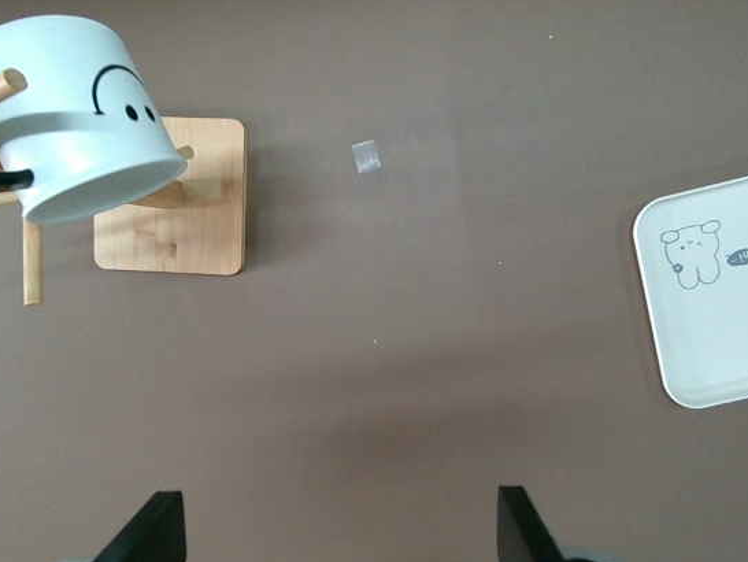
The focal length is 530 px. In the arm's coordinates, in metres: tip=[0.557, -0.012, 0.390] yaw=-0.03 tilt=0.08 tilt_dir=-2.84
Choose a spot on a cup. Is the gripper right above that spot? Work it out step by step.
Cup: pixel (82, 145)
Where the gripper would land: (397, 315)
Offset right in the picture: about -0.142 m
Offset up in the picture: about 0.129 m
Picture right, in the arm's axes = (cos(yaw), sin(yaw)) = (cos(-0.03), sin(-0.03)) = (1.000, -0.030)
Picture up, in the arm's axes = (-sin(yaw), cos(yaw)) = (0.030, 1.000)
Move = offset right * picture right + offset up * picture up = -0.142 * (1.000, -0.030) + 0.129 * (0.030, 1.000) = (-0.138, 0.133) m
New position = tip + move = (0.557, -0.012) + (-0.138, 0.133) = (0.419, 0.121) m
Distance to move = sqrt((-0.138)^2 + 0.133^2) = 0.192 m
Lined up (within 0.02 m)? 0.192 >= 0.02, so no
